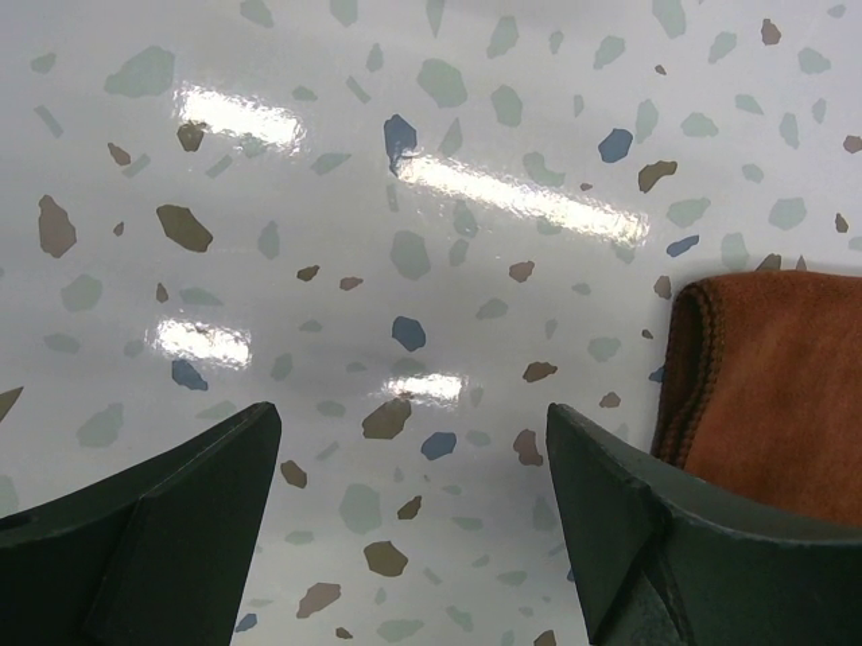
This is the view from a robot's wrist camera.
end effector to the brown towel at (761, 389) axial (centimeters):
5.2
the brown towel side relative to gripper (left/right):
right
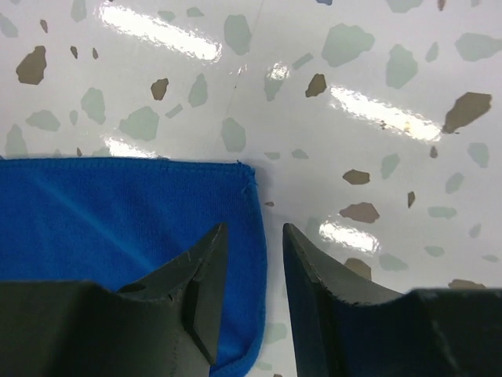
end effector to the blue cloth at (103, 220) axial (centimeters):
2.5
the blue cloth side relative to gripper (left/right):
left
